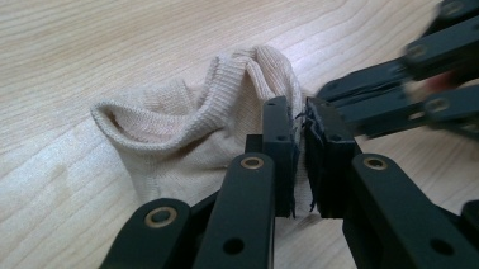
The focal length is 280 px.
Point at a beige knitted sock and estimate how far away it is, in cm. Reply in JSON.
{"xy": [176, 127], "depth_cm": 9.2}
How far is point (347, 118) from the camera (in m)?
0.12
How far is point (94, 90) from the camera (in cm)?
12.8
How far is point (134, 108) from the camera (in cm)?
8.7
